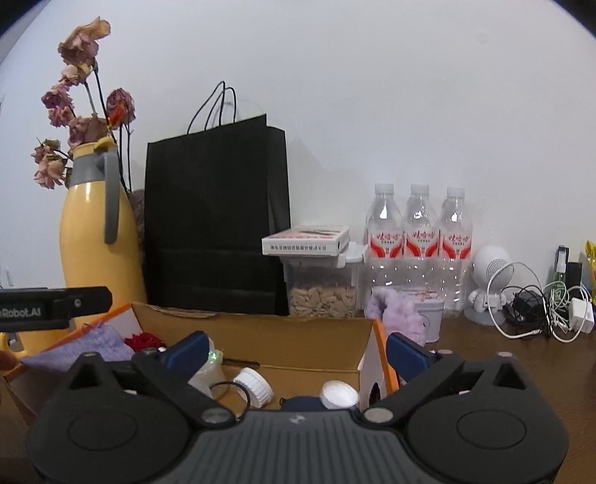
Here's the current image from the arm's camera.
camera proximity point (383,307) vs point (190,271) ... point (383,307)
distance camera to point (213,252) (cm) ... 42
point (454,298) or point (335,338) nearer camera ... point (335,338)
